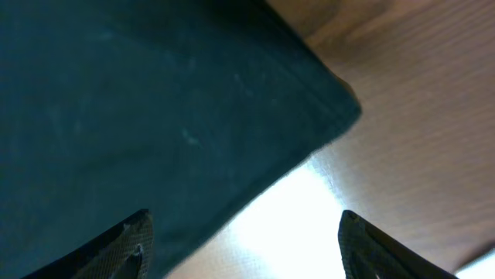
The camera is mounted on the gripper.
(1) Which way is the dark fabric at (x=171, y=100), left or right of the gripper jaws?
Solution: Left
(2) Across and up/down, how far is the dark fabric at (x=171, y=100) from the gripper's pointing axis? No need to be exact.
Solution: 0.05 m left and 0.02 m up
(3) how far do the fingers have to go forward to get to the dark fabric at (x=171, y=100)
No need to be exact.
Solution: 0.10 m
